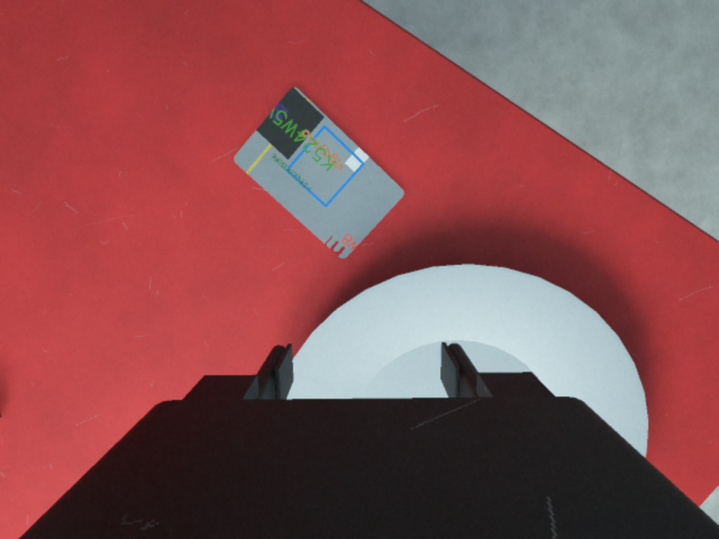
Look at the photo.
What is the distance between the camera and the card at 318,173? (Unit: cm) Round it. It's 21 cm away.
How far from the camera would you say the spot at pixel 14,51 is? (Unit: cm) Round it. About 20 cm from the camera.
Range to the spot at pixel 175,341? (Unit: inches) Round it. 9 in.
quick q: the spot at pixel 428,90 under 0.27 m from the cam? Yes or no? Yes
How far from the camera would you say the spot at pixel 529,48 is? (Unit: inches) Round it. Roughly 31 in.
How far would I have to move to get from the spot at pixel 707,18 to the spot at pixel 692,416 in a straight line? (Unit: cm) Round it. 99 cm
